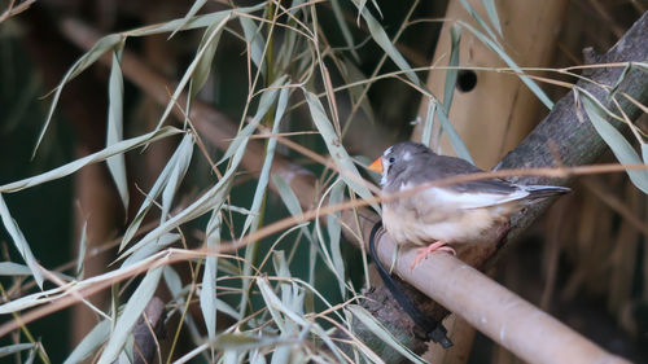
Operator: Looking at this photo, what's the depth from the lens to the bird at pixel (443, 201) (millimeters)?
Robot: 549 mm
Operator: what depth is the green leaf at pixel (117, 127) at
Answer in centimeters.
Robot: 58.5 cm
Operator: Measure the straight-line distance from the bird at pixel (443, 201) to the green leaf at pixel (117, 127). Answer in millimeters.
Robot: 171 mm
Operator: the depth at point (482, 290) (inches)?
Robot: 18.3 in
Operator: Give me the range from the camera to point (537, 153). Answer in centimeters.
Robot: 59.6 cm
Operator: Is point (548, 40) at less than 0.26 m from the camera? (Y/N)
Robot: N
